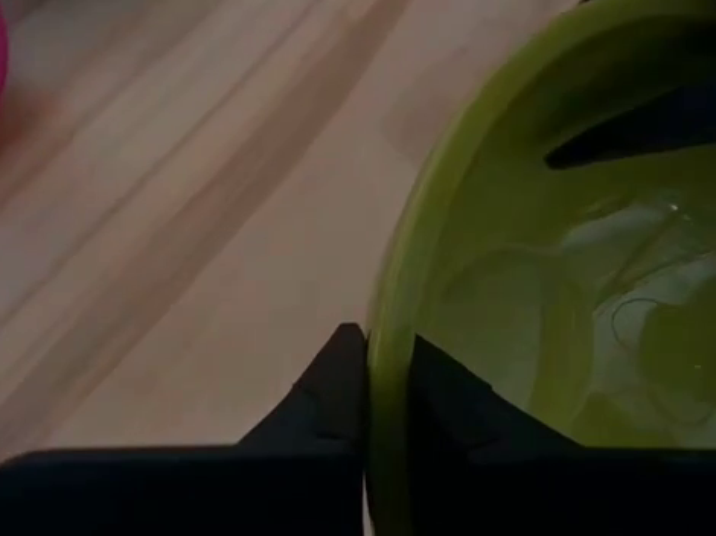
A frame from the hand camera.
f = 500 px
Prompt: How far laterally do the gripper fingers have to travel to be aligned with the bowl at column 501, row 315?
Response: About 3.4 centimetres right, I think.

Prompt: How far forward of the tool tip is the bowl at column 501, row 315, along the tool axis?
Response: Around 3.1 centimetres forward.

